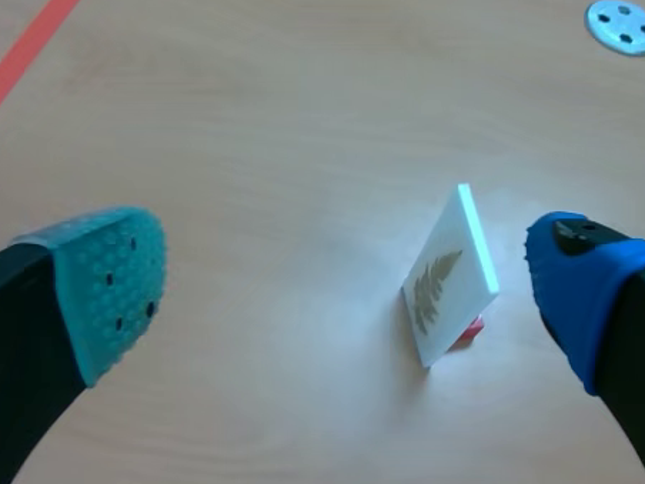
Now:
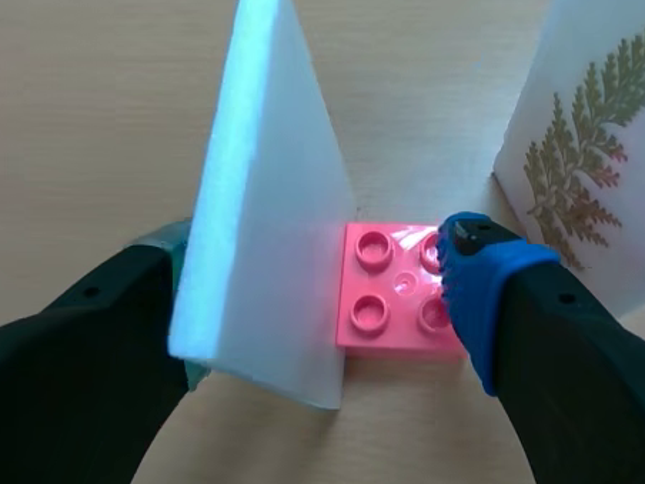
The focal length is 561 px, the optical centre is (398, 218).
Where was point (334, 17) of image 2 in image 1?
[345, 190]
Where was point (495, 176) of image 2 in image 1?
[404, 287]
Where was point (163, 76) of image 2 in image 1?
[253, 198]
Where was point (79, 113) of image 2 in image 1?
[206, 206]
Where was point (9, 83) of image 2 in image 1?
[172, 181]
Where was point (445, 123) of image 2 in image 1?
[387, 257]
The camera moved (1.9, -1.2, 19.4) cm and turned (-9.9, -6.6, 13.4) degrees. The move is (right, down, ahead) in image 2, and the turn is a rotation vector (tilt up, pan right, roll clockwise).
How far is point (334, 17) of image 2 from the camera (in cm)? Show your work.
Same point in image 1: (345, 190)
Lens distortion: small
Corrected for the turn = (345, 190) rotated by (9.9, 6.6, -13.4) degrees = (392, 98)
Shift in y = 98 − 17 = 81 px
Pixels from centre = 98 − 218 = -120 px
Depth = (focal length × move down − pixels from centre × move ahead) ÷ shift = (561 × (-1.2) − (-120) × 19.4) ÷ 81 = (-673.2 − (-2328)) ÷ 81 = 1654.8 ÷ 81 = 20.4 cm
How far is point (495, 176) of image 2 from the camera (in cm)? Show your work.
Same point in image 1: (404, 287)
Lens distortion: small
Corrected for the turn = (404, 287) rotated by (9.9, 6.6, -13.4) degrees = (473, 180)
Shift in x = 473 − 495 = -22 px
Pixels from centre = 473 − 398 = 75 px
Depth = (focal length × move right − pixels from centre × move ahead) ÷ shift = (561 × 1.9 − 75 × 19.4) ÷ (-22) = (1065.9 − 1455) ÷ (-22) = -389.1 ÷ (-22) = 17.7 cm
